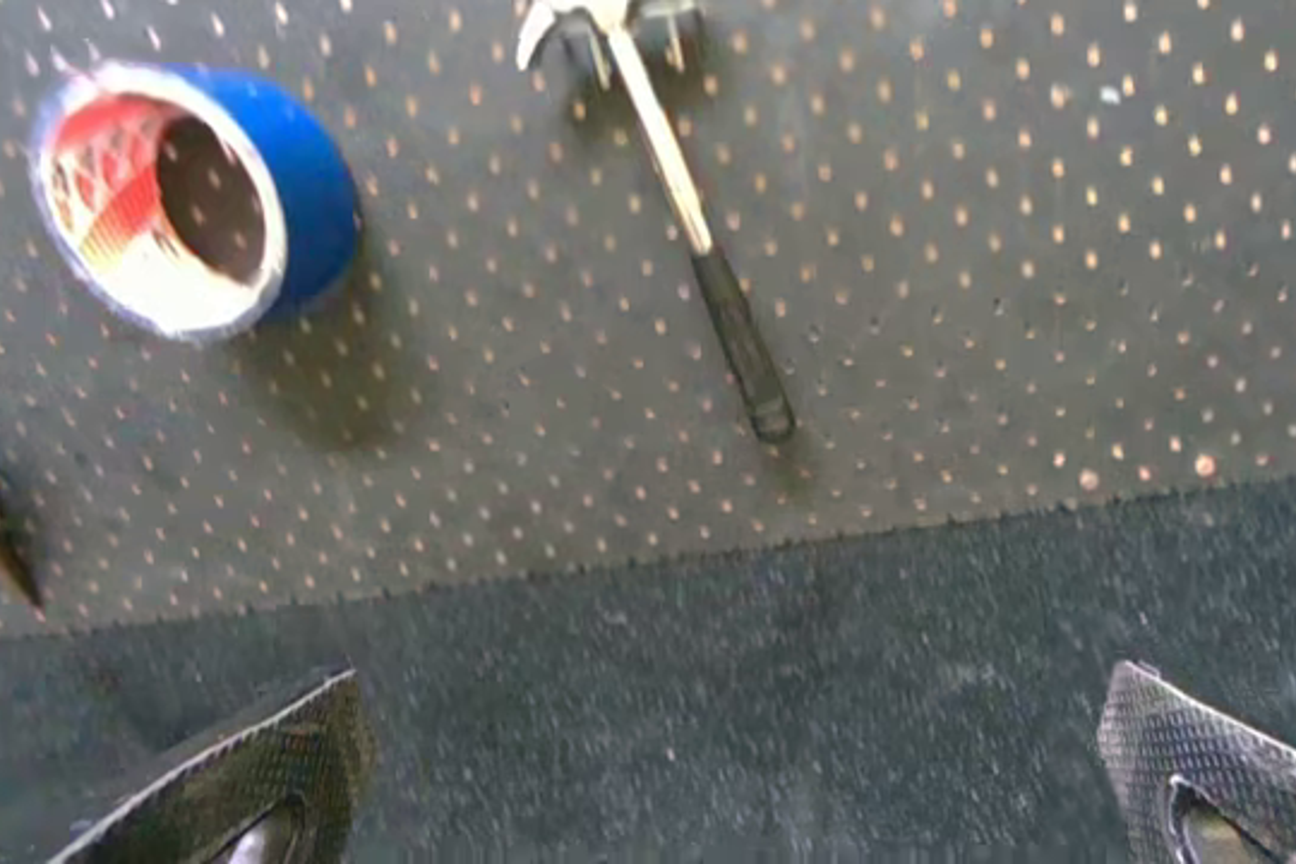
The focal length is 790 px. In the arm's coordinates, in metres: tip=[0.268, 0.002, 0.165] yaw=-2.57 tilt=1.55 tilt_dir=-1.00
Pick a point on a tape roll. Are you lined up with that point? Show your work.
Tape roll: pixel (195, 193)
Going straight down, the gripper lands: below the image
Error right in the image ≈ -0.221 m
Error up in the image ≈ 0.248 m
Image right, in the arm's axes = (cos(yaw), sin(yaw)) = (cos(-2.57), sin(-2.57)) = (-0.841, -0.541)
Image up, in the arm's axes = (-sin(yaw), cos(yaw)) = (0.541, -0.841)
Move = error right × image right + error up × image up = -0.221 × (-0.841, -0.541) + 0.248 × (0.541, -0.841) = (0.320, -0.089) m
Target = tip + move = (0.268, 0.002) + (0.320, -0.089) = (0.588, -0.087) m
Length of the move = √(0.320² + (-0.089)²) = 0.332 m
Lined up (within 0.02 m)? 0.332 ≥ 0.02, so no
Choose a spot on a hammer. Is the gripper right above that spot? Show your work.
Hammer: pixel (771, 406)
Going straight down, the gripper lands: below the image
Error right in the image ≈ -0.003 m
Error up in the image ≈ 0.219 m
Image right, in the arm's axes = (cos(yaw), sin(yaw)) = (cos(-2.57), sin(-2.57)) = (-0.841, -0.541)
Image up, in the arm's axes = (-sin(yaw), cos(yaw)) = (0.541, -0.841)
Move = error right × image right + error up × image up = -0.003 × (-0.841, -0.541) + 0.219 × (0.541, -0.841) = (0.121, -0.183) m
Target = tip + move = (0.268, 0.002) + (0.121, -0.183) = (0.389, -0.181) m
Length of the move = √(0.121² + (-0.183)²) = 0.219 m
Lined up (within 0.02 m)? 0.219 ≥ 0.02, so no
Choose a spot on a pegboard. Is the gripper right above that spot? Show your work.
Pegboard: pixel (1112, 224)
Going straight down, the gripper lands: below the image
Error right in the image ≈ 0.139 m
Error up in the image ≈ 0.241 m
Image right, in the arm's axes = (cos(yaw), sin(yaw)) = (cos(-2.57), sin(-2.57)) = (-0.841, -0.541)
Image up, in the arm's axes = (-sin(yaw), cos(yaw)) = (0.541, -0.841)
Move = error right × image right + error up × image up = 0.139 × (-0.841, -0.541) + 0.241 × (0.541, -0.841) = (0.013, -0.278) m
Target = tip + move = (0.268, 0.002) + (0.013, -0.278) = (0.281, -0.276) m
Length of the move = √(0.013² + (-0.278)²) = 0.278 m
Lined up (within 0.02 m)? 0.278 ≥ 0.02, so no
